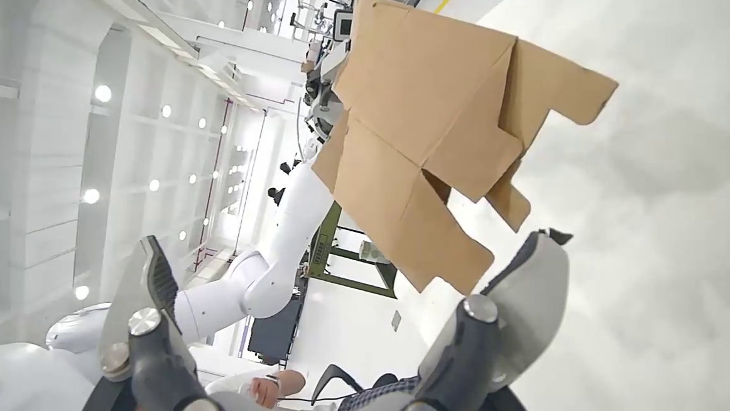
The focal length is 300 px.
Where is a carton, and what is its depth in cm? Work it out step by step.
Position in the image: (446, 104)
Edge pixels: (391, 261), (494, 30)
Size in the image = √((494 − 391)² + (261 − 30)²) = 253 px
True size ≈ 15.1 cm
Distance = focal length × true size ÷ size in the image = 300 × 15.1 ÷ 253 = 17.9 cm
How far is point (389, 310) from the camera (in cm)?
223.5
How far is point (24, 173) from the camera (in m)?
3.218
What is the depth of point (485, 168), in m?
0.157
